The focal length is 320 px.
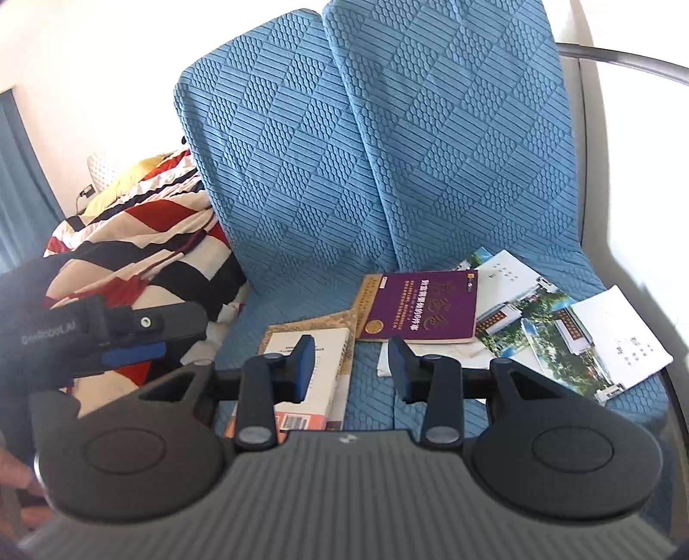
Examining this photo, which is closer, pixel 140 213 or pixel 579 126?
pixel 579 126

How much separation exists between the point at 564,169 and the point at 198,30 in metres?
1.582

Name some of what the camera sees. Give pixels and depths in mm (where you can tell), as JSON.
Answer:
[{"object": "white-and-orange book", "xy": [321, 371]}, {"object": "purple book", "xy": [424, 308], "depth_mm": 484}, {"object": "tan patterned book", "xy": [327, 321], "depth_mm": 538}]

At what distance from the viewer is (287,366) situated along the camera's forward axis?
0.304 feet

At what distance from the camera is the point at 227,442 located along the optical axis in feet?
0.180

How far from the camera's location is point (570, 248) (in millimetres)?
476

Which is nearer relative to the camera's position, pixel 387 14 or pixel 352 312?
pixel 387 14

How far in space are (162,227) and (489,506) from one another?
797 millimetres

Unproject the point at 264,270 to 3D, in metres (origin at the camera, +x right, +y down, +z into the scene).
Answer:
(-0.184, 0.000, 0.667)

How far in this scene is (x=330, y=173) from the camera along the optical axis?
52.4 cm

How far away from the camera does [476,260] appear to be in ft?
1.771

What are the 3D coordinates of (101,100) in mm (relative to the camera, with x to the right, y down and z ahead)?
(-1586, -1084, 1345)

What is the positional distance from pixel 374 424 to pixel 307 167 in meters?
0.417

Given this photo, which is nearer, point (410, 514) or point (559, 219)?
point (410, 514)

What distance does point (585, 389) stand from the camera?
29.0 cm

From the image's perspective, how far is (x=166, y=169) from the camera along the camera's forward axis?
1234mm

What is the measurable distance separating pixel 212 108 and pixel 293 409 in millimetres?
526

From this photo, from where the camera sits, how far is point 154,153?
149.3 cm
